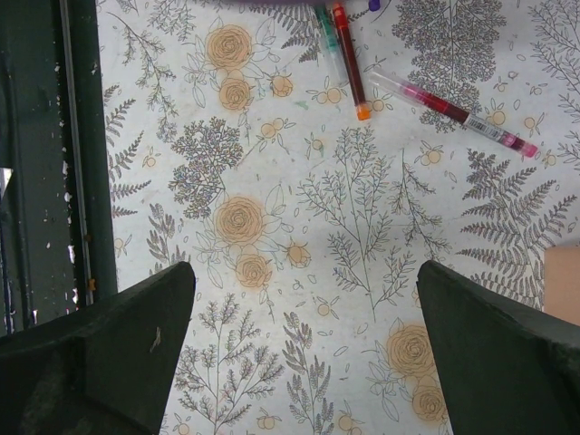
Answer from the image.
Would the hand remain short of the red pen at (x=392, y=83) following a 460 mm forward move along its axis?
no
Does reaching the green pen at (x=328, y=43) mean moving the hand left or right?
right
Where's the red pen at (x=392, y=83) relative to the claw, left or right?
right
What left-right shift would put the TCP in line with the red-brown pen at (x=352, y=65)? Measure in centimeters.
3.7 cm to the right
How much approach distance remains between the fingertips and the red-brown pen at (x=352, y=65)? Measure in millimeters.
216 mm
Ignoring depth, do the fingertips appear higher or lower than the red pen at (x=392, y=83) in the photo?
lower
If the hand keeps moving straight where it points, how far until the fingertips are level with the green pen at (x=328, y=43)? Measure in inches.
9.2 in
